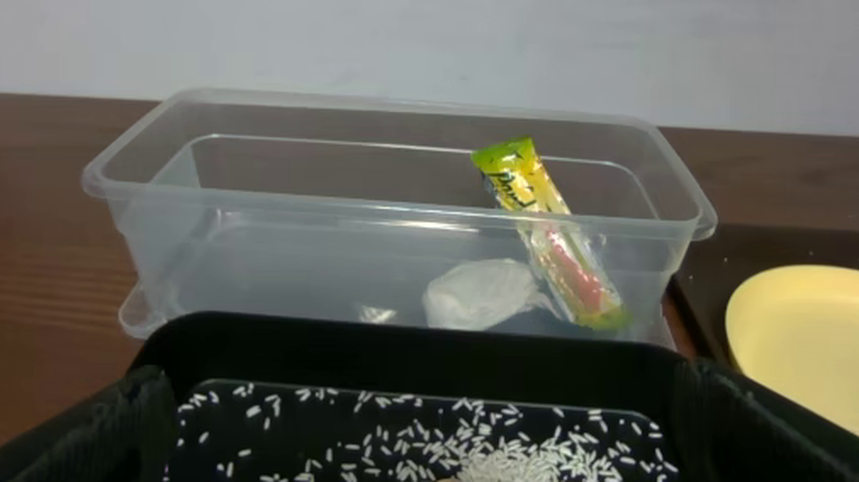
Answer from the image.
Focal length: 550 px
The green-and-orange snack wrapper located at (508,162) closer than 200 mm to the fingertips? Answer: No
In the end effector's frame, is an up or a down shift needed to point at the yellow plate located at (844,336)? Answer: Down
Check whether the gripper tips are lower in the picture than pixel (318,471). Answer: No
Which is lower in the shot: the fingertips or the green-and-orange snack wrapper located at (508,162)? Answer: The fingertips
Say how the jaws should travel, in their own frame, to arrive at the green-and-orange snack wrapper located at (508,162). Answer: 55 mm right, 59 mm down and 246 mm forward
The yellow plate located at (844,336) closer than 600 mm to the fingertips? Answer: Yes
